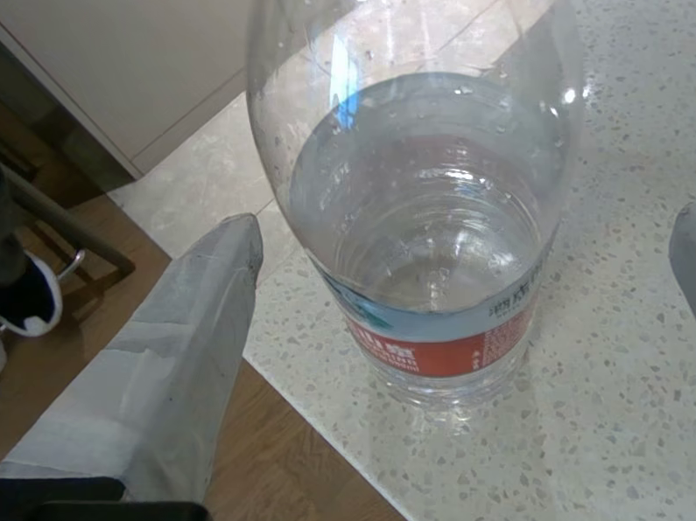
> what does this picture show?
A wrist-camera view of a partly filled clear plastic bottle on a speckled surface, with grey gripper fingers on either side.
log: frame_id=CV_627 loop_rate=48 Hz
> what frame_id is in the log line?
CV_627
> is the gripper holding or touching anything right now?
No, it looks open and empty.
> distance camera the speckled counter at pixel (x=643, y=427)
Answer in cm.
20.5
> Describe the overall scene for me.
A clear plastic bottle with a red and blue-grey label stands on a pale speckled surface, partly filled with clear liquid. A grey gripper finger comes in from the lower left, with part of another at the right edge. Wood-look flooring, a pale panel and part of someone's shoe are visible on the left.
